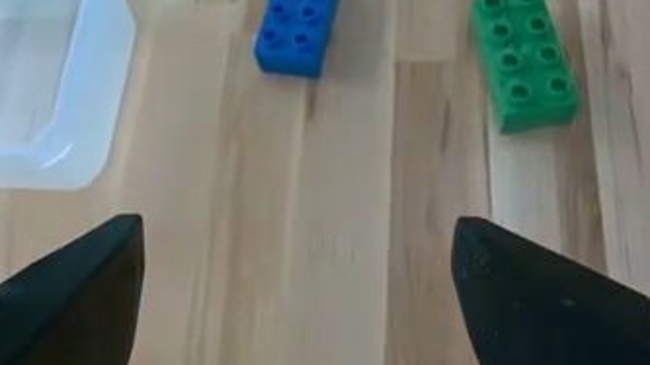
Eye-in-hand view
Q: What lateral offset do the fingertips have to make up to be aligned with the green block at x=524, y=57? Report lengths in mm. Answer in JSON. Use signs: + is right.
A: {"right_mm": 109}
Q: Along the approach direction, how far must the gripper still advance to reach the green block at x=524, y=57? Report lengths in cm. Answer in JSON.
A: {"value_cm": 17.8}
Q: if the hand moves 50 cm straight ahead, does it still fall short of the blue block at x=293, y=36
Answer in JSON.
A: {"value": false}
